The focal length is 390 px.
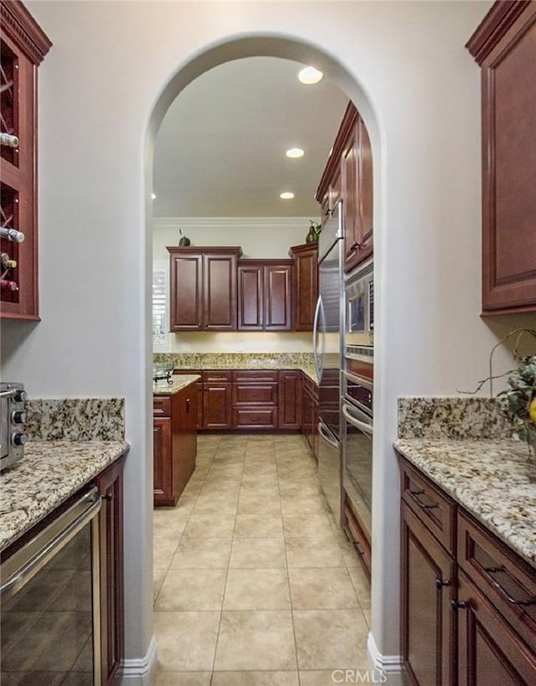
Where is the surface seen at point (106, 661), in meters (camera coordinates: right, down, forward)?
(-0.51, 1.00, 1.24)

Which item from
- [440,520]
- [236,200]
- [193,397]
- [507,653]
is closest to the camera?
[507,653]

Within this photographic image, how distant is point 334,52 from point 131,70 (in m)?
0.73

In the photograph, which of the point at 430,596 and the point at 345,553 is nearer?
the point at 430,596

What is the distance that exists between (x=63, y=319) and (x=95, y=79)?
86 centimetres

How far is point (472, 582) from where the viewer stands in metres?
0.91

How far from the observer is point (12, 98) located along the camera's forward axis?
4.29ft

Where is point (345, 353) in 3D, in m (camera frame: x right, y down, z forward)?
(0.45, 0.06, 2.27)

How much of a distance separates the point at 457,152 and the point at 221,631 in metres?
2.15

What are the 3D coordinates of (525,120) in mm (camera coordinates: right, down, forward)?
(772, -668, 1174)

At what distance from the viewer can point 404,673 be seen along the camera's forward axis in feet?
4.43

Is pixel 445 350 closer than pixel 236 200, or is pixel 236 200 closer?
pixel 445 350

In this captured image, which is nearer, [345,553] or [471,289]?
[471,289]

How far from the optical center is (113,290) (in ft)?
4.60

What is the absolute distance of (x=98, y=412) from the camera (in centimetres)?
140

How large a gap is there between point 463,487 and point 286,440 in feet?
13.6

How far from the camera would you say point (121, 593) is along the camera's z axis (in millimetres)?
1363

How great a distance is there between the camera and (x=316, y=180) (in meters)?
4.32

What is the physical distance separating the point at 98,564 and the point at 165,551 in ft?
4.19

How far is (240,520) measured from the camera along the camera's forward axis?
2.75 meters

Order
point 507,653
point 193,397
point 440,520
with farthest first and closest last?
point 193,397, point 440,520, point 507,653

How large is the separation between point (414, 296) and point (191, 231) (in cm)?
493

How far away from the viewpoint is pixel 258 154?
12.1 ft
